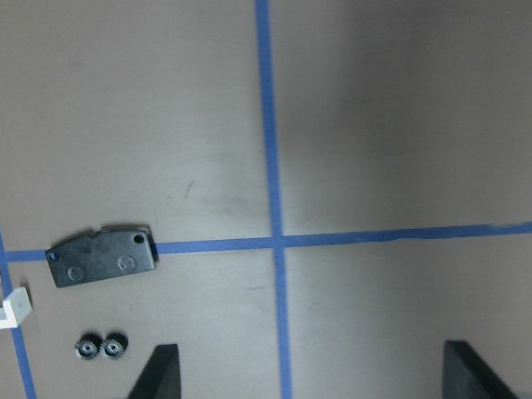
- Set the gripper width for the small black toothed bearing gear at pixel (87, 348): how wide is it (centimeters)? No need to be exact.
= 3
